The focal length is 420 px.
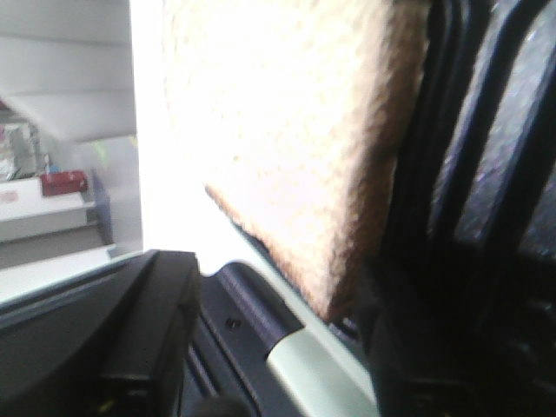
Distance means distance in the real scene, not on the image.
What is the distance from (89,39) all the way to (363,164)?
46.29 inches

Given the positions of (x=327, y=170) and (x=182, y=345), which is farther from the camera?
(x=327, y=170)

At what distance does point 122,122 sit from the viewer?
113.5cm

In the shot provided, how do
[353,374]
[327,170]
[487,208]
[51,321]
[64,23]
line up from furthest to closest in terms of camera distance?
[64,23], [353,374], [327,170], [487,208], [51,321]

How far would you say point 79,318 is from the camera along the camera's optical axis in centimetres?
7.9

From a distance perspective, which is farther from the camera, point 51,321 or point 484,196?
point 484,196

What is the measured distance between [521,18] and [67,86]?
3.946 feet

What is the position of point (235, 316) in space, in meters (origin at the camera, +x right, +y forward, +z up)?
(-0.018, 0.183, -0.055)

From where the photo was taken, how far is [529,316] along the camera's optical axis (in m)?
0.10

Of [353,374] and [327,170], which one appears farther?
[353,374]

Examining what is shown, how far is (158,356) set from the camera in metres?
0.08

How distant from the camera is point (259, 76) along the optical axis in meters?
0.14

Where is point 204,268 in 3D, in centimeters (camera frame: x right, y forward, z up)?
(-7.3, 41.8, -7.7)

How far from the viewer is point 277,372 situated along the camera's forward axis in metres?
0.16

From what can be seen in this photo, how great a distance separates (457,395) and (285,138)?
0.09 meters

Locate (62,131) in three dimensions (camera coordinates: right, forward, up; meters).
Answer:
(-0.538, 1.071, 0.144)

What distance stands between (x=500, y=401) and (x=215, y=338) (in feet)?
0.41

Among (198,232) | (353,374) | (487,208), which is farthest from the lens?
(198,232)

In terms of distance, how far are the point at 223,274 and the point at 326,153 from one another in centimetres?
10.6

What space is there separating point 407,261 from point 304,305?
59 mm

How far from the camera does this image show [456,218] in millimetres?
108

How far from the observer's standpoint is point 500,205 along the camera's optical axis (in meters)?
0.10

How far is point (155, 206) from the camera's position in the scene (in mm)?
530
